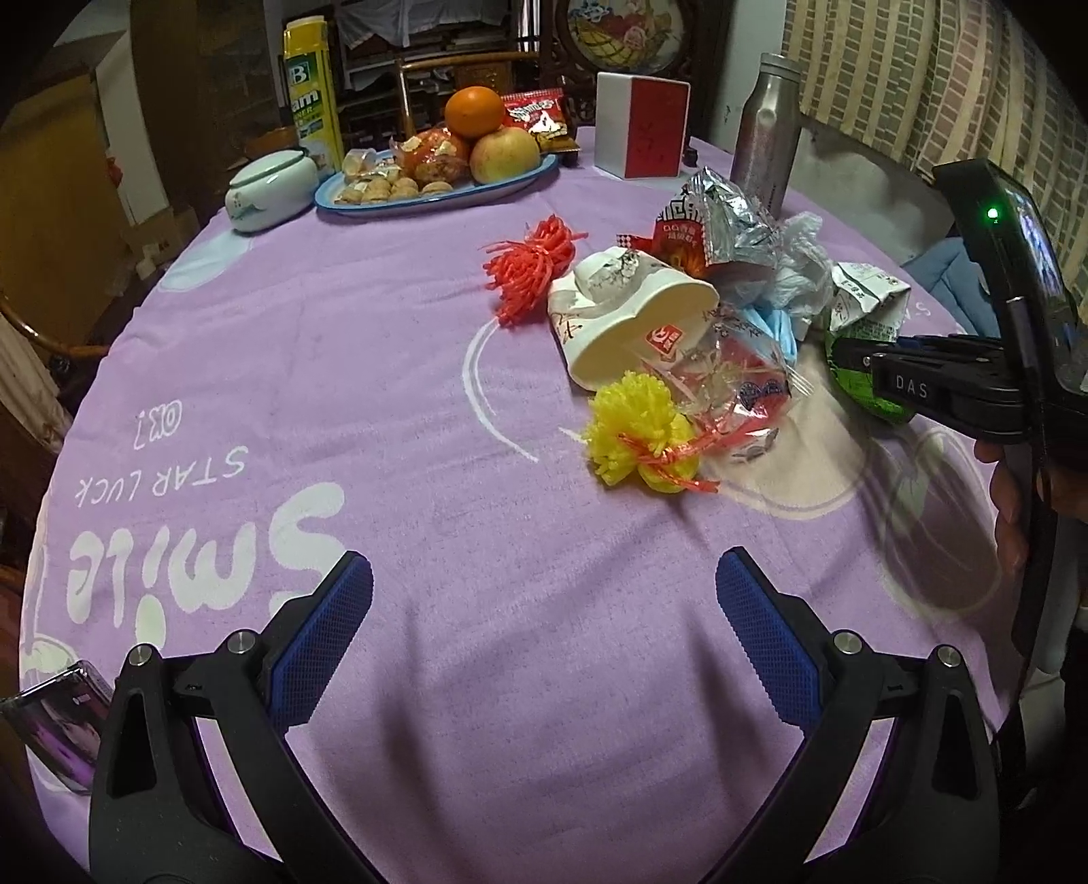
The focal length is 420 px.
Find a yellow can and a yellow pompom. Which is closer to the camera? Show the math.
Yellow can: at (315, 133), depth ≈ 40.4 cm
Yellow pompom: at (636, 406), depth ≈ 15.5 cm
Depths: 15.5 < 40.4
Answer: yellow pompom
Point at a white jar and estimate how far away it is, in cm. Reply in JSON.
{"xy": [273, 188], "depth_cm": 36.6}
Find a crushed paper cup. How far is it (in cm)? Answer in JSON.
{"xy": [621, 308], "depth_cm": 20.1}
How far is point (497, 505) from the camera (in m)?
0.178
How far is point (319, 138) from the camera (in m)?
0.412
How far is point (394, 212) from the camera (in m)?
0.369
